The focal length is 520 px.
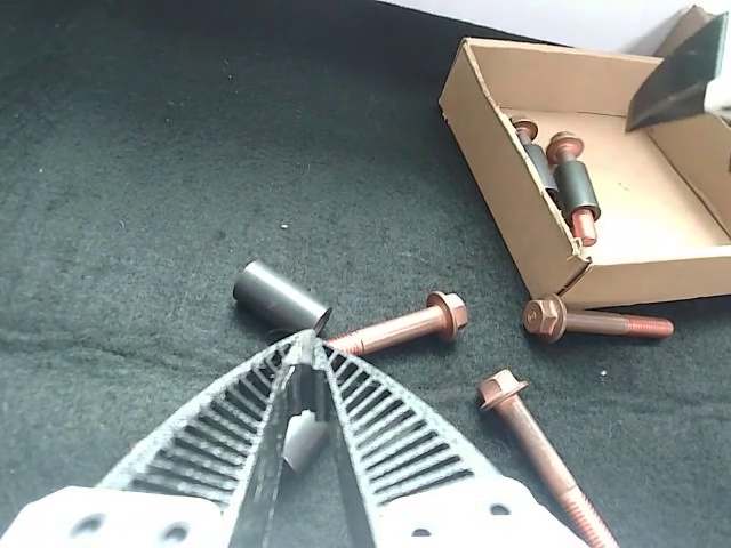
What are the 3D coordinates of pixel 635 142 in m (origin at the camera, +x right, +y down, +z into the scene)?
(0.172, -0.075, 0.319)

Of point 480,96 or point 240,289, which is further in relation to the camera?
point 480,96

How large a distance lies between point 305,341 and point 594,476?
0.422 feet

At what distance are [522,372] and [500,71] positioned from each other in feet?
0.585

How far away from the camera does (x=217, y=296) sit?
188 mm

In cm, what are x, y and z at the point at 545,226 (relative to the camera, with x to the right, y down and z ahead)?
(7.9, -1.6, 21.8)

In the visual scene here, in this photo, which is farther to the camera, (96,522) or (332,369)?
(332,369)

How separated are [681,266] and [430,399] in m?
0.123

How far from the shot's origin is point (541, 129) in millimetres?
307

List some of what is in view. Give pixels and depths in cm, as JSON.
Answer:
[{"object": "dark cylindrical metal sleeve", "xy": [280, 297], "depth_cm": 17.9}, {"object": "brown cardboard box", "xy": [501, 172], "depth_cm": 24.7}, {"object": "copper-coloured metal bolts", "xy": [396, 329], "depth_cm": 18.8}]

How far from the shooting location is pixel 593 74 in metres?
0.311

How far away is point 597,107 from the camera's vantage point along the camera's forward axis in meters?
0.329

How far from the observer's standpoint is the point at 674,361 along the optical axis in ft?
0.773

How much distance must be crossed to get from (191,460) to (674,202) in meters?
0.298

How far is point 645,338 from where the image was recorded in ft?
0.776

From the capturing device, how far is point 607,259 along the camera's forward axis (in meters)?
0.200

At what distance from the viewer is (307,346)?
0.129 m

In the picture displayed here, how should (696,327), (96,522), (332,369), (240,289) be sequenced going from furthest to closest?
(696,327)
(240,289)
(332,369)
(96,522)
